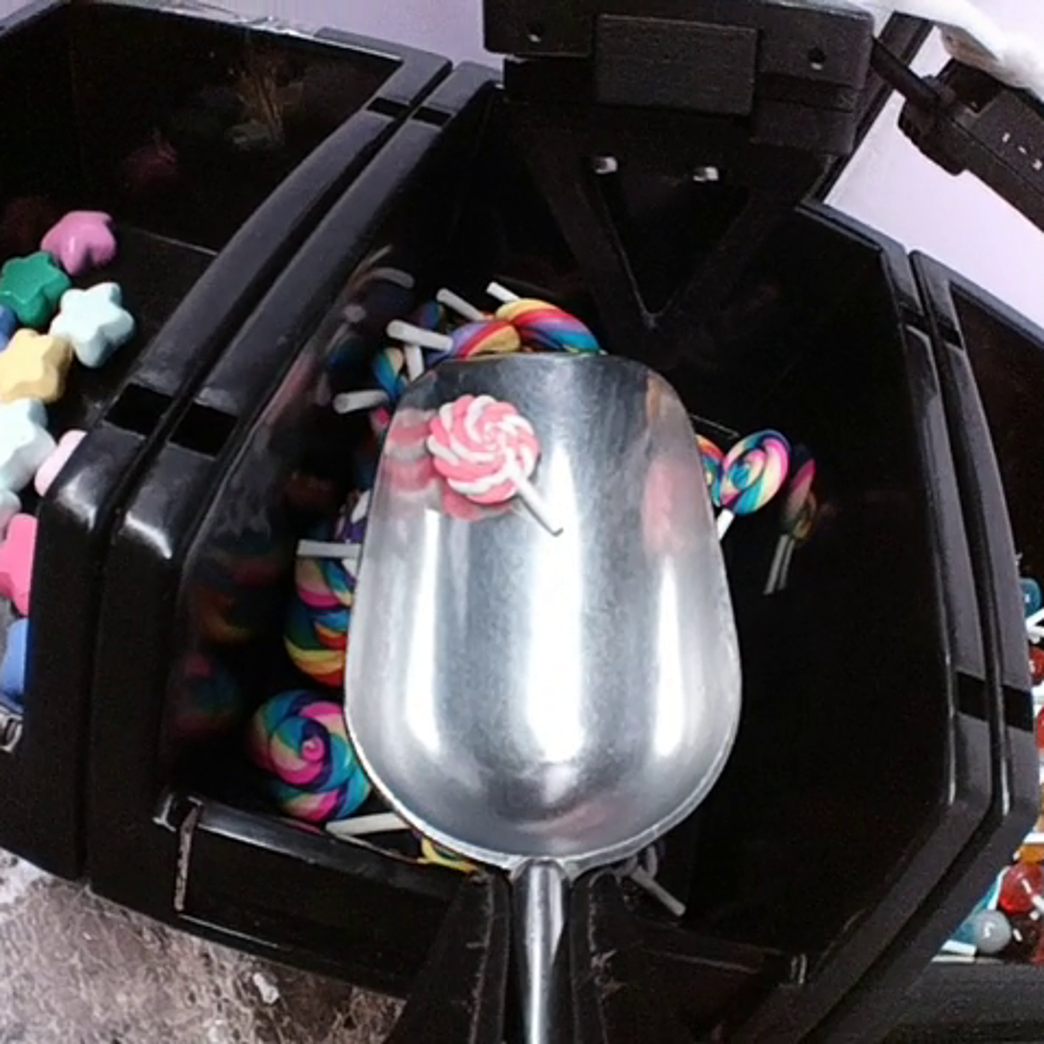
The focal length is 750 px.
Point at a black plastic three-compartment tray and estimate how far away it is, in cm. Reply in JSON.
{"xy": [214, 131], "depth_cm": 16.9}
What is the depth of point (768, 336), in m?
0.19
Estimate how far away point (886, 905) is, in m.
0.09
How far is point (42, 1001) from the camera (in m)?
0.12
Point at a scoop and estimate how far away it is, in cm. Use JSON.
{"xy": [547, 686], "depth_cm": 9.6}
